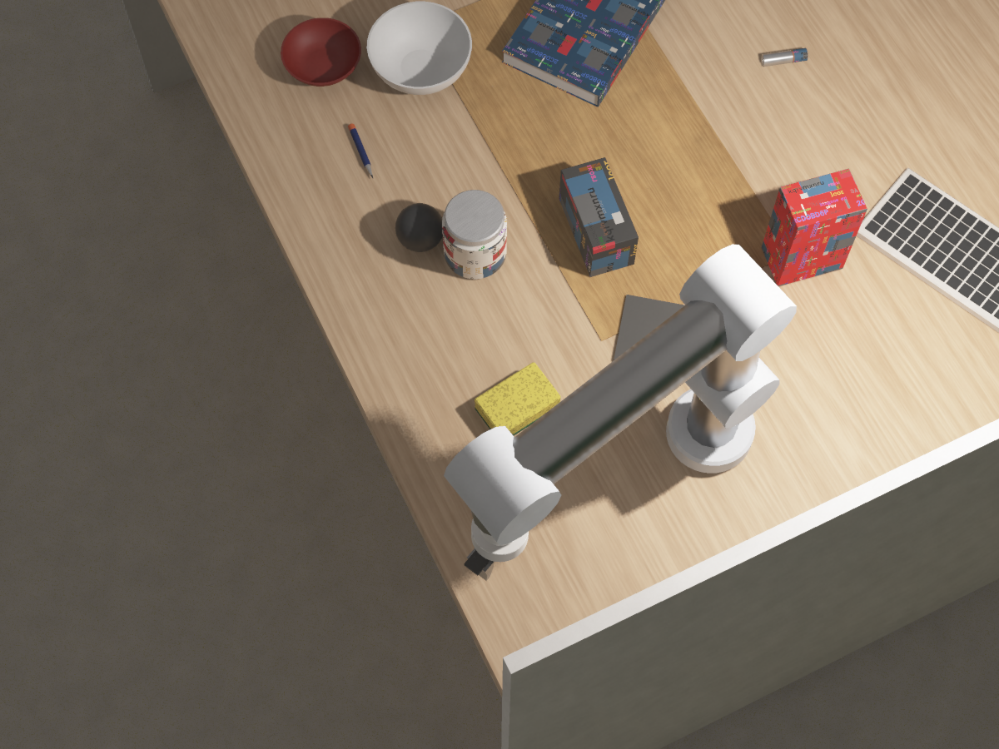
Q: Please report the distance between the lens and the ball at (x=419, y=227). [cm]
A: around 220 cm
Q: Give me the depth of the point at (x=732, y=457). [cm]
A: around 210 cm
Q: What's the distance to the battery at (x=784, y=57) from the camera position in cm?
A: around 237 cm
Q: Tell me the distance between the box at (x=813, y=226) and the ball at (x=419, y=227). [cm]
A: around 52 cm
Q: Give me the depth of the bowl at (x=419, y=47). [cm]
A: around 239 cm
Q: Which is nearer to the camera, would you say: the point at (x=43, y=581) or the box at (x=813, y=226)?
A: the box at (x=813, y=226)
